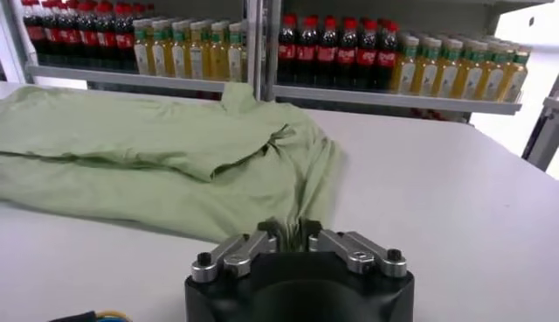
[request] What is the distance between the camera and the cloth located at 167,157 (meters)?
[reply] 0.341 meters.
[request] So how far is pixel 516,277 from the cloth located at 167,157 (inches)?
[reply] 13.8 inches.
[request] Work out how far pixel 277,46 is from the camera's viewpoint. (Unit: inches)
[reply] 40.2 inches.
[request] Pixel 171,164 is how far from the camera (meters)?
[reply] 0.336 meters.
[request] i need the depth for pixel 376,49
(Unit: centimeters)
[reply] 100.9 centimeters.
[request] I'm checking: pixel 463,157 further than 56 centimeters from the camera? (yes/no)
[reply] No.
